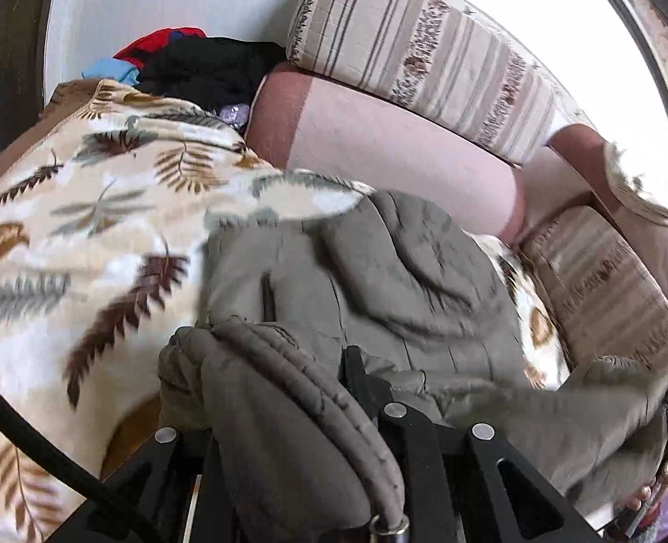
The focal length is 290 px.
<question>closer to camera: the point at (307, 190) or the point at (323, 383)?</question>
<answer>point at (323, 383)</answer>
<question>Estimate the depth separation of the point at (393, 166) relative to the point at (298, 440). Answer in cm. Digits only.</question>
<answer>54.1</answer>
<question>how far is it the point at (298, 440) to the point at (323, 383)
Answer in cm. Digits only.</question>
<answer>2.0</answer>
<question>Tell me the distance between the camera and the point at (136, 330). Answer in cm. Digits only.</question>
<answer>24.0</answer>
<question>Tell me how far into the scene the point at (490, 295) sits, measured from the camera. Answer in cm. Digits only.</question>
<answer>36.6</answer>
